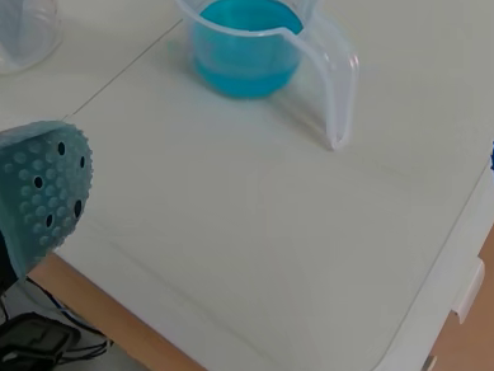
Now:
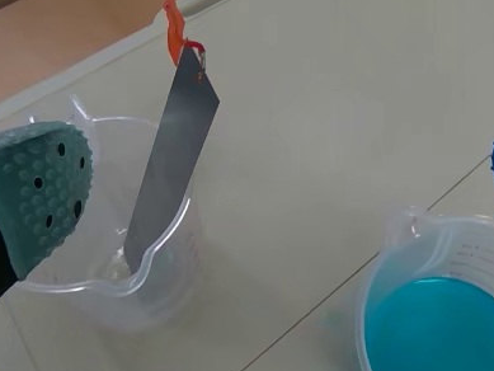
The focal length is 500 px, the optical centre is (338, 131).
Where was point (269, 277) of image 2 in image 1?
[118, 30]
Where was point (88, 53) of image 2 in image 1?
out of view
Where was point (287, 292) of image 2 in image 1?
[134, 36]
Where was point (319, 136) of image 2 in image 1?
out of view
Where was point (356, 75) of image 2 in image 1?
out of view
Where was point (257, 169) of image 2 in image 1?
out of view
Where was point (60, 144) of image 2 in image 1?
on the gripper
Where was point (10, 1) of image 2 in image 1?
out of view
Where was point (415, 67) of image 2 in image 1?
out of view
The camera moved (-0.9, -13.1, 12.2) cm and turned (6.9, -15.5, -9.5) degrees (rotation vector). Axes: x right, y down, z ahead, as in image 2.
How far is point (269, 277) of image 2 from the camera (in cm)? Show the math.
Match in image 1: (118, 30)
Lens distortion: small
Corrected for the turn = (118, 30) rotated by (-6.9, 15.5, 9.5) degrees = (280, 75)
Shift in y = 75 - 277 = -202 px
Pixels from centre = 75 - 131 = -56 px
Depth = (focal length · move down - pixels from centre · move ahead) / shift = (500 · (-13.1) - (-56) · 12.2) / (-202) = (-6550 - (-683.2)) / (-202) = -5866.8 / (-202) = 29.0 cm
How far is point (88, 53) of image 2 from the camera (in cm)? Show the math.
Match in image 1: out of view, so can't triangulate
Depth ≈ 70.6 cm
